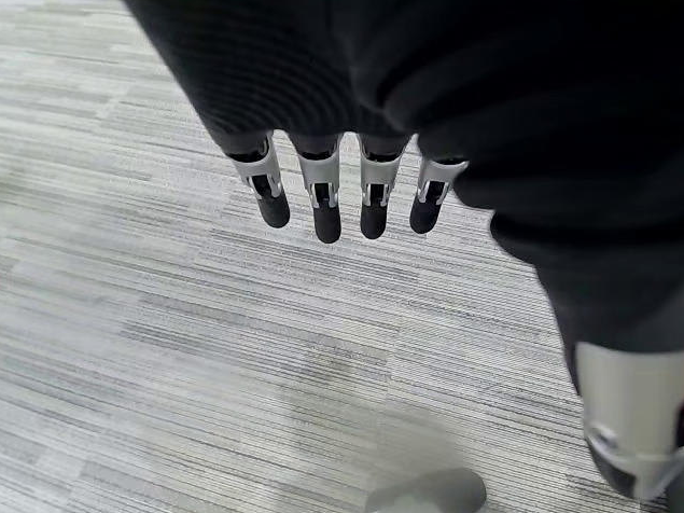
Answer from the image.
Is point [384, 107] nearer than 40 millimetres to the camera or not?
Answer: No.
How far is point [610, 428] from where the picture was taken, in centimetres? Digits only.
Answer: 7.9
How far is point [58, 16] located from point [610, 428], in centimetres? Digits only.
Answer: 160.1
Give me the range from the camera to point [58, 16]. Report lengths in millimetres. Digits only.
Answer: 1098
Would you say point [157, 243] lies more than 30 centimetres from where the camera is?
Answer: Yes.
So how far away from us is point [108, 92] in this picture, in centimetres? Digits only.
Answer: 90.0
